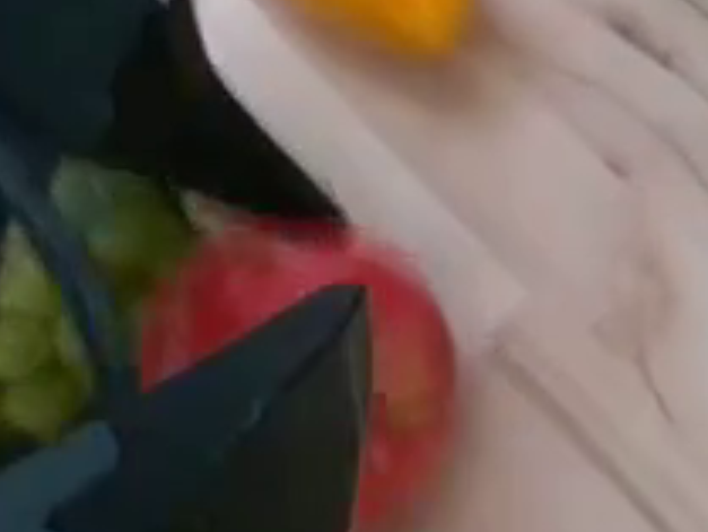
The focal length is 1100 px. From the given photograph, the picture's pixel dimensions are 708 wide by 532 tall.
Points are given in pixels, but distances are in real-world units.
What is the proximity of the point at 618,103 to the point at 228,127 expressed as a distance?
0.396 feet

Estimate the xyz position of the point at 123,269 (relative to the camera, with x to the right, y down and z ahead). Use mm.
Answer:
(-65, 0, 343)

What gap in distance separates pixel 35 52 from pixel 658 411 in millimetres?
182

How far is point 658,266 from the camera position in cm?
30.4

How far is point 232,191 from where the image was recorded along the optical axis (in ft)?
0.97

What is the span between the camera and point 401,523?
312 mm

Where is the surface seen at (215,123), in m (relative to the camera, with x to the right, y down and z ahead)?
(-0.033, -0.036, 0.281)

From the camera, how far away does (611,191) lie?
319mm

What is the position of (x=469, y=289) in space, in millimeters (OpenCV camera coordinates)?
(35, 7, 328)

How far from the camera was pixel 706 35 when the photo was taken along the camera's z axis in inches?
12.71

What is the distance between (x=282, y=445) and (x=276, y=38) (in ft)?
1.07

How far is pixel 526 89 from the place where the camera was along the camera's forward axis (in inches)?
13.54

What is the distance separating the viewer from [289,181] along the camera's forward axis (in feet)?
0.96

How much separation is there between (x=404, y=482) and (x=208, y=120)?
105 mm

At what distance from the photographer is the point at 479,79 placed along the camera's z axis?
13.92 inches

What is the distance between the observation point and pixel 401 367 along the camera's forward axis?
10.99 inches
